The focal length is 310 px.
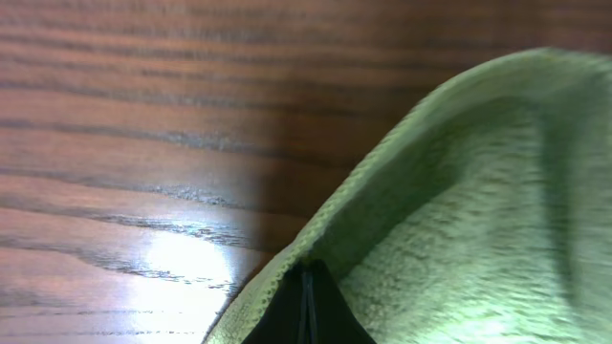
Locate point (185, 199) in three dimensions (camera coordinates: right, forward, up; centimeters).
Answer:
(-3.9, 10.2, -0.9)

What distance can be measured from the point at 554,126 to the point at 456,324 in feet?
0.241

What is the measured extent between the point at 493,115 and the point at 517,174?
21mm

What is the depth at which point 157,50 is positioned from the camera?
0.095 m

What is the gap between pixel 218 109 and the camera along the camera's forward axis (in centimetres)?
9.8

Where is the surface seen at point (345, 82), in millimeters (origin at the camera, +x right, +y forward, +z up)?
(13, 98, 28)

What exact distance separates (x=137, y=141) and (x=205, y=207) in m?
0.030

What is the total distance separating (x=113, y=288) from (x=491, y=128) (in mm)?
137

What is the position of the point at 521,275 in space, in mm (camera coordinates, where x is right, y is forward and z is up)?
(74, 104, -36)

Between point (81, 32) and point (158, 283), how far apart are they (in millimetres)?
84

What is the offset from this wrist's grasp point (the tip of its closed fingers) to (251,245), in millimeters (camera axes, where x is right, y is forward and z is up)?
(-17, 10, 10)

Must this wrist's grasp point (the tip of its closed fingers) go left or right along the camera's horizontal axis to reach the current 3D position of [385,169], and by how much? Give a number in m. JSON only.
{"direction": "right", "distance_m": 0.027}

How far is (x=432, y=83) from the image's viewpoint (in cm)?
9.8

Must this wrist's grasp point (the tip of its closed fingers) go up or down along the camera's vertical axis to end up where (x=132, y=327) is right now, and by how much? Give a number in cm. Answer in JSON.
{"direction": "down", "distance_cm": 2.0}

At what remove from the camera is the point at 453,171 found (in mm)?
100

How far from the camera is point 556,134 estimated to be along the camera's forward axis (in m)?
0.099

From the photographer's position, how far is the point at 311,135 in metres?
0.100

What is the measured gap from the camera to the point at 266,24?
0.311 ft

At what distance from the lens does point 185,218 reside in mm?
103

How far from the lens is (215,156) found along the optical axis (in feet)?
0.328

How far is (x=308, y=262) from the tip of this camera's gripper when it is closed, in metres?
0.008
